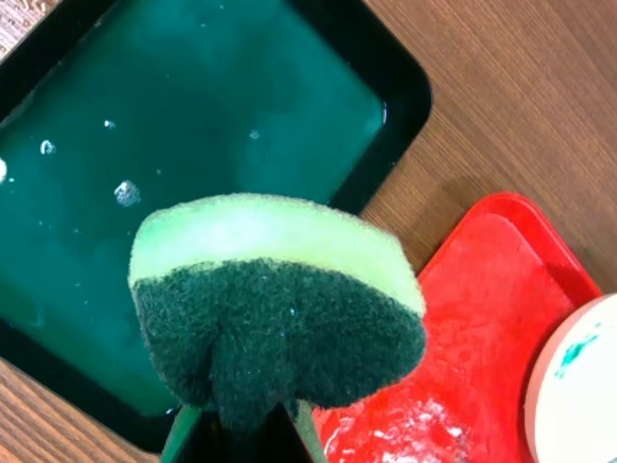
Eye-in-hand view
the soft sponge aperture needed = 4.5cm.
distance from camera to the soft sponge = 7.3cm.
